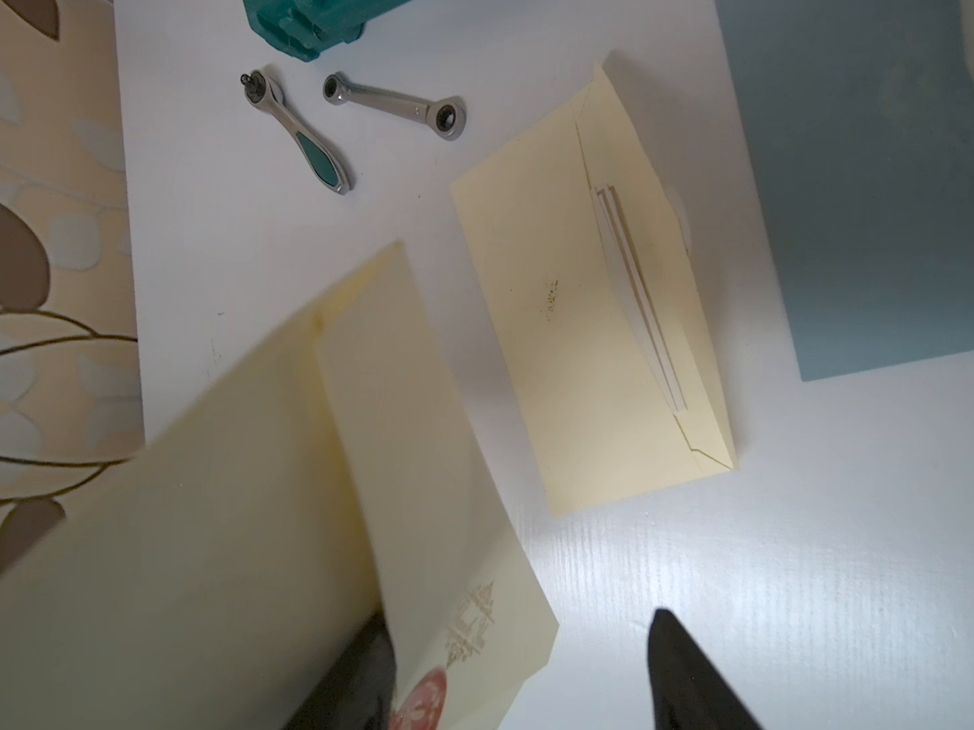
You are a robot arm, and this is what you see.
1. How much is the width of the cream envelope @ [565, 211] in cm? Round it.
12
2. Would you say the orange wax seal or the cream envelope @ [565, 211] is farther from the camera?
cream envelope
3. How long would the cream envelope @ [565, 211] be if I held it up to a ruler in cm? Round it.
22
